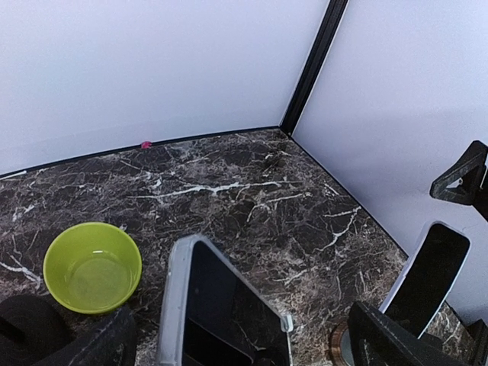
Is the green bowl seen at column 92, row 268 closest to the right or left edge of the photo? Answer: left
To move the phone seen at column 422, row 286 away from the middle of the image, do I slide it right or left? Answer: right
